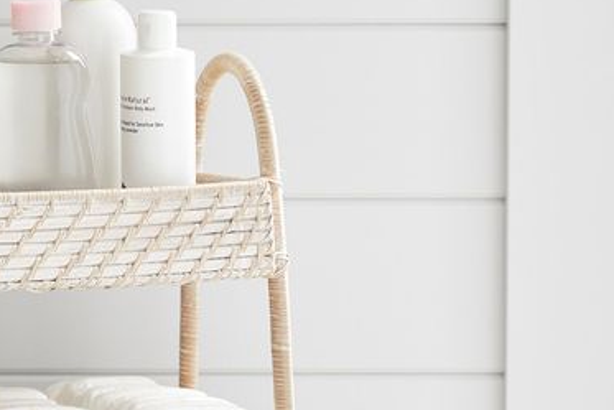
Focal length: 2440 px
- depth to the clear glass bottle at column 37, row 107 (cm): 165.6
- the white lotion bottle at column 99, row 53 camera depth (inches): 66.3
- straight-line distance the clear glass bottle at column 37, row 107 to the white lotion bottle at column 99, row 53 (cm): 6.6
